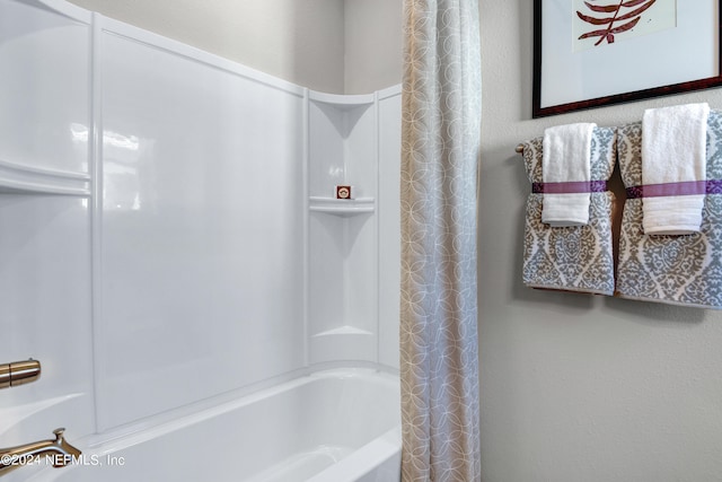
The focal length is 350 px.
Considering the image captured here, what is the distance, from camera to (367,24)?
197 cm

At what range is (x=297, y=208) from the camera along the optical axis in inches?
71.5

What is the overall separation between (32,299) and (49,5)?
926 millimetres

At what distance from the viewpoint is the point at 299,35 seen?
1.86 meters

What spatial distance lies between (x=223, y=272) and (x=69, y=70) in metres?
0.88

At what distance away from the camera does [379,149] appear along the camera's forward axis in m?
1.89

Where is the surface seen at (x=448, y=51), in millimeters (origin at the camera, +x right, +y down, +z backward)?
(294, -637, -1187)

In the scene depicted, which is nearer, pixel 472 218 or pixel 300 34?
pixel 472 218

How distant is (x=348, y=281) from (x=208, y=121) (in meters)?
1.08

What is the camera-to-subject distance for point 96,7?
1.23m

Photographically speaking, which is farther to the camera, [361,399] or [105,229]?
[361,399]

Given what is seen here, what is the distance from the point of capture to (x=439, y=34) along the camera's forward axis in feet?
3.93

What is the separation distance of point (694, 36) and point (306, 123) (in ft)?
4.90

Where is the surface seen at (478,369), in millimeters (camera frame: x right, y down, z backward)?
(470, 512, -1406)

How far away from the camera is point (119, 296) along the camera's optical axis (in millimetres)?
1271

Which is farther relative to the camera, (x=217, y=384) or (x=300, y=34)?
(x=300, y=34)

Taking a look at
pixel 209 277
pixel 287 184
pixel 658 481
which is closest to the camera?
pixel 658 481

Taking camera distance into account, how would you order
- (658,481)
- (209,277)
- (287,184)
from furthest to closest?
(287,184) > (209,277) > (658,481)

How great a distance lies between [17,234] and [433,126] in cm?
135

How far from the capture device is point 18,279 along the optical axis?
1.10 metres

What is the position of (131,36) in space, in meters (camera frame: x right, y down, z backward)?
(-0.84, -0.75, -1.29)

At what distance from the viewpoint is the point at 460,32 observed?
49.2 inches

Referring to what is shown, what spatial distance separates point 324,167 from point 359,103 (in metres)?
0.40
